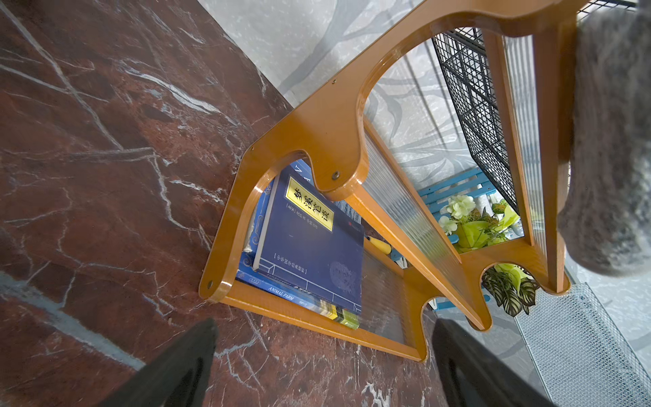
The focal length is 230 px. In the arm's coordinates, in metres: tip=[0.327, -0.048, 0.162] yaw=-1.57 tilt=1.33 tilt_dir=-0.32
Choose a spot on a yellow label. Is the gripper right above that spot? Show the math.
Yellow label: pixel (306, 201)
Where the gripper would land: (162, 366)
Gap right in the picture: about 0.079 m
Gap up in the picture: about 0.171 m
Picture right, in the arm's axes = (cos(yaw), sin(yaw)) = (cos(-1.57), sin(-1.57)) = (0.001, -1.000)
Picture up, in the arm's axes = (-sin(yaw), cos(yaw)) = (1.000, 0.001)
Move = gap right * picture right + gap up * picture up = 0.079 * (0.001, -1.000) + 0.171 * (1.000, 0.001) = (0.171, -0.079) m
Target = tip + move = (0.327, -0.048) + (0.171, -0.079) = (0.498, -0.127) m
Length of the move = sqrt(0.171^2 + (-0.079)^2) = 0.188 m
Lined up (within 0.02 m)? 0.188 >= 0.02, so no
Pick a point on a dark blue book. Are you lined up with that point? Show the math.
Dark blue book: pixel (310, 246)
Where the gripper would land: (162, 366)
Gap right in the picture: about 0.099 m
Gap up in the picture: about 0.120 m
Picture right, in the arm's axes = (cos(yaw), sin(yaw)) = (cos(-1.57), sin(-1.57)) = (0.001, -1.000)
Picture up, in the arm's axes = (-sin(yaw), cos(yaw)) = (1.000, 0.001)
Move = gap right * picture right + gap up * picture up = 0.099 * (0.001, -1.000) + 0.120 * (1.000, 0.001) = (0.120, -0.099) m
Target = tip + move = (0.327, -0.048) + (0.120, -0.099) = (0.447, -0.147) m
Length of the move = sqrt(0.120^2 + (-0.099)^2) = 0.156 m
Lined up (within 0.02 m)? 0.156 >= 0.02, so no
